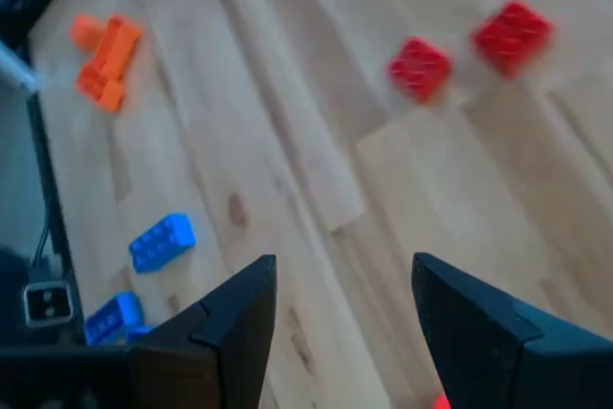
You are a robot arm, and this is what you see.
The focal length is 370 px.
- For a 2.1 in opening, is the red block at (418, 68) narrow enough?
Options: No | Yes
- Yes
